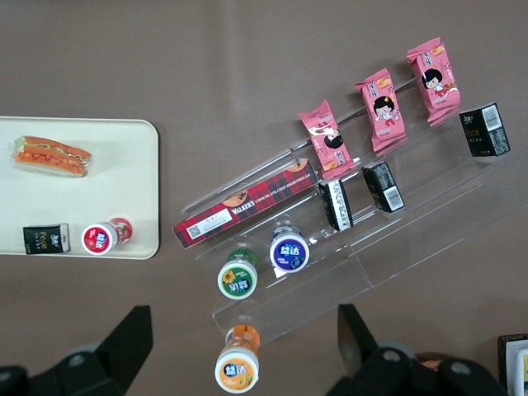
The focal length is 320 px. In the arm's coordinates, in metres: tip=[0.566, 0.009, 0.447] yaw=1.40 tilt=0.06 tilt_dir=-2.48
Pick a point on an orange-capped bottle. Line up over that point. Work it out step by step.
Orange-capped bottle: at (238, 363)
Where the gripper would land: (274, 206)
Error right in the image: about -0.042 m
Error up in the image: about -0.171 m
Image right, in the arm's axes = (cos(yaw), sin(yaw)) = (cos(1.40), sin(1.40)) = (0.170, 0.985)
Image up, in the arm's axes = (-sin(yaw), cos(yaw)) = (-0.985, 0.170)
Move = error right * image right + error up * image up = -0.042 * (0.170, 0.985) + (-0.171) * (-0.985, 0.170) = (0.161, -0.070) m
Goal = tip + move = (0.566, 0.009) + (0.161, -0.070) = (0.727, -0.061) m
Length of the move = sqrt(0.161^2 + (-0.070)^2) = 0.176 m
Lined up before moving (within 0.02 m)? 0.176 >= 0.02, so no
